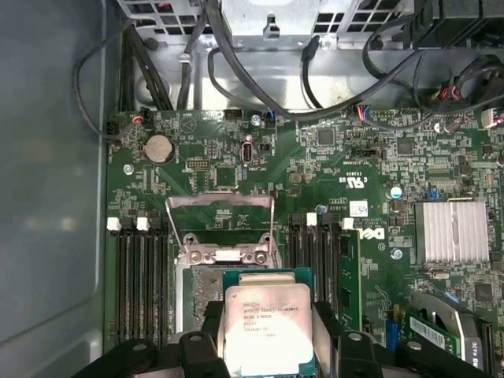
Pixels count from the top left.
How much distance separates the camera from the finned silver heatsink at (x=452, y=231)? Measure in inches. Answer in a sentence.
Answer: Seen from the camera, the finned silver heatsink at (x=452, y=231) lies at a depth of 8.4 inches.
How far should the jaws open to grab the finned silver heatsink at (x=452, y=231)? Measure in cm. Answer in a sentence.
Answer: The finned silver heatsink at (x=452, y=231) has a width of 4.6 centimeters.
